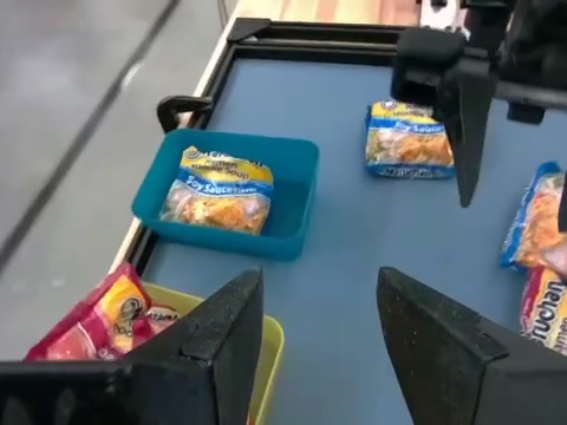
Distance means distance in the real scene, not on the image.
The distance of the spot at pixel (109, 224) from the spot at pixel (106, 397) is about 1593 millimeters.
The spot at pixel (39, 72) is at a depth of 2051 millimeters.
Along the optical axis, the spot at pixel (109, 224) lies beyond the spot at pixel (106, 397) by 1450 millimeters.
